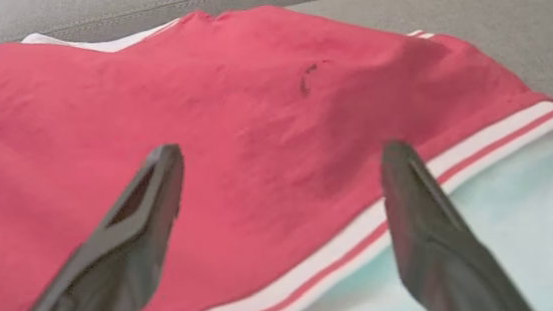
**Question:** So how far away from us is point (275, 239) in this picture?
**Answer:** Point (275, 239) sits about 0.16 meters away.

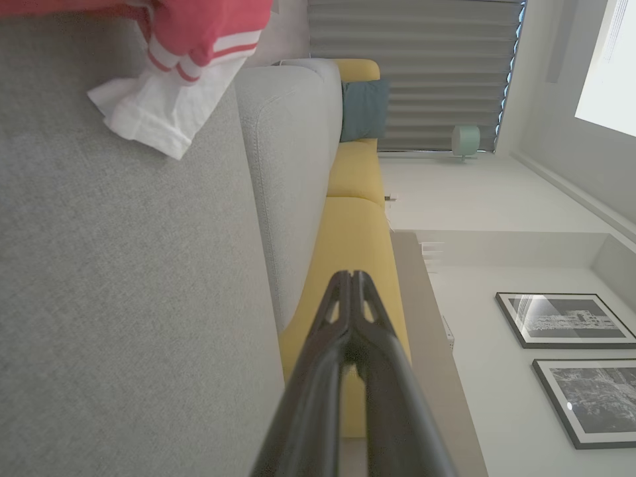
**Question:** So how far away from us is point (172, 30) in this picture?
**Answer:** Point (172, 30) sits about 0.13 meters away.

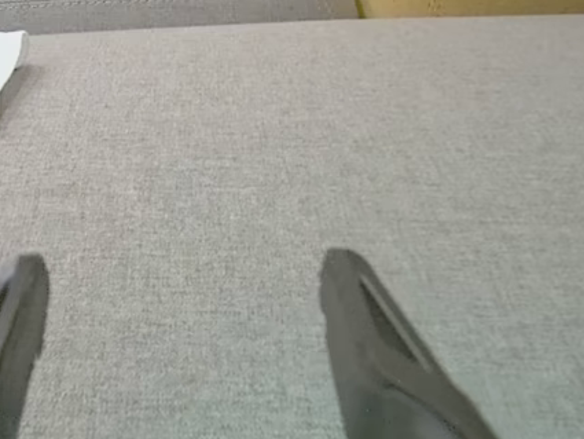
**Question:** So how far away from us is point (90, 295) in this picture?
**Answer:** Point (90, 295) sits about 0.19 meters away.

